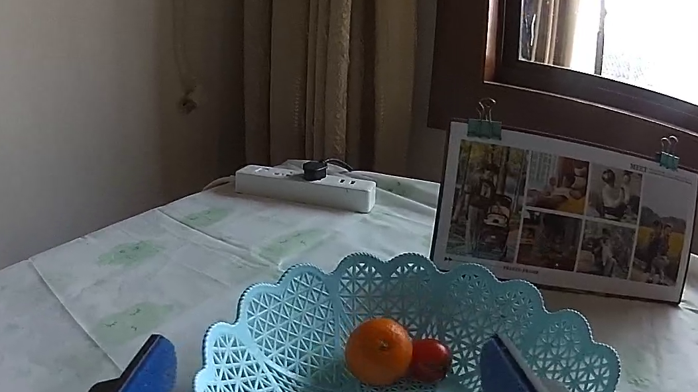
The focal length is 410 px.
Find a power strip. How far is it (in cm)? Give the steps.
Location: (305, 188)
Edge pixels: (234, 174), (375, 197)
Apparent size = sqrt((375 - 234)**2 + (197 - 174)**2) = 143 px
True size ~ 19.1 cm
Depth = focal length * true size / apparent size = 410 * 19.1 / 143 = 54.8 cm
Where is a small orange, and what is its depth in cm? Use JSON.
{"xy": [380, 351], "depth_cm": 22.3}
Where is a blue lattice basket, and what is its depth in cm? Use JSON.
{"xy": [560, 324], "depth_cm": 21.6}
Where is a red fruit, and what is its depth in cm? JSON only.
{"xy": [429, 360], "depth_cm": 23.0}
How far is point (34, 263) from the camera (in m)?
0.335
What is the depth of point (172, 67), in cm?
73.0
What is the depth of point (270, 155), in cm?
89.0
